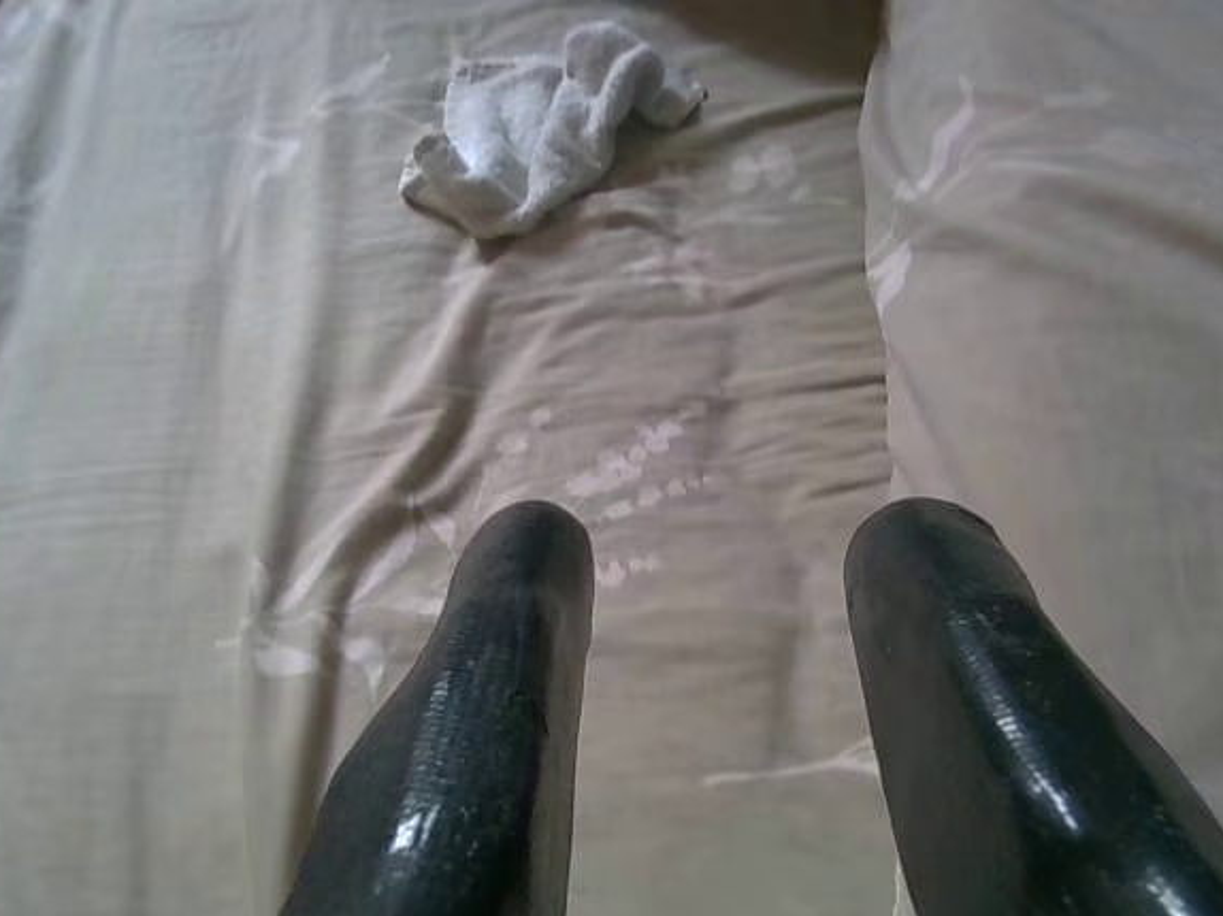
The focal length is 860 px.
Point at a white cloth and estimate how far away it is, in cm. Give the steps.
Pixel: (520, 143)
Opposite edges: (416, 203), (645, 40)
Size in pixels = √((645 − 416)² + (203 − 40)²) = 281 px
Real size ≈ 17.9 cm
Depth = focal length × real size / size in pixels = 860 × 17.9 / 281 = 54.8 cm
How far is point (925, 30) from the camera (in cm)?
45.2
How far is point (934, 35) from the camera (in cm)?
44.2
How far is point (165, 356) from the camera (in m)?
0.512
